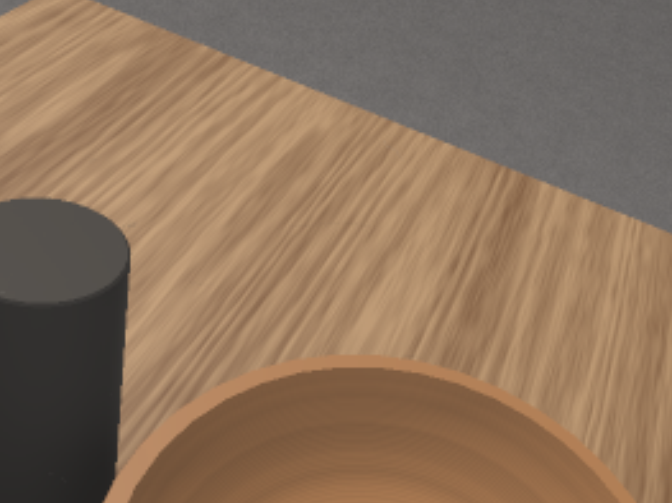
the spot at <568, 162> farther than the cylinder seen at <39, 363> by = 1960 mm
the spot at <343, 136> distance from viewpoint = 261 mm
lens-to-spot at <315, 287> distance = 209 mm
